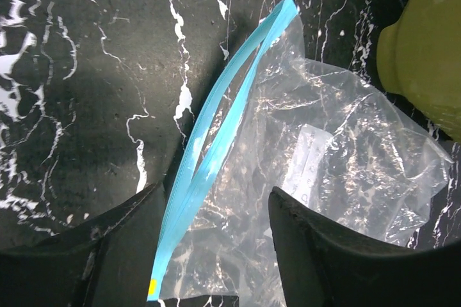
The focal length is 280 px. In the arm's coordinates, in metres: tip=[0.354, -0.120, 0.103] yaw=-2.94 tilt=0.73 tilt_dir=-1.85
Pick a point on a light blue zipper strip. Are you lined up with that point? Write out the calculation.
Light blue zipper strip: pixel (190, 188)
Spot straight below the gripper: (195, 173)
Gap right in the image ≈ -0.002 m
Gap up in the image ≈ -0.013 m
Image right, in the arm's axes = (cos(yaw), sin(yaw)) = (cos(-2.94), sin(-2.94)) = (-0.980, -0.200)
Image up, in the arm's axes = (-sin(yaw), cos(yaw)) = (0.200, -0.980)
Move = gap right * image right + gap up * image up = -0.002 * (-0.980, -0.200) + (-0.013) * (0.200, -0.980) = (-0.001, 0.013) m
Target = tip + move = (0.354, -0.120) + (-0.001, 0.013) = (0.353, -0.107) m
Distance to move = sqrt((-0.001)^2 + 0.013^2) = 0.013 m
Lined up (within 0.02 m)? 0.013 < 0.02, so yes
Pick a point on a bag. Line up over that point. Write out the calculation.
Bag: pixel (314, 137)
Spot straight below the gripper: (195, 173)
Gap right in the image ≈ 0.143 m
Gap up in the image ≈ 0.004 m
Image right, in the arm's axes = (cos(yaw), sin(yaw)) = (cos(-2.94), sin(-2.94)) = (-0.980, -0.200)
Image up, in the arm's axes = (-sin(yaw), cos(yaw)) = (0.200, -0.980)
Move = gap right * image right + gap up * image up = 0.143 * (-0.980, -0.200) + 0.004 * (0.200, -0.980) = (-0.139, -0.033) m
Target = tip + move = (0.354, -0.120) + (-0.139, -0.033) = (0.215, -0.153) m
Distance to move = sqrt((-0.139)^2 + (-0.033)^2) = 0.143 m
Lined up already (within 0.02 m)? 0.143 >= 0.02, so no
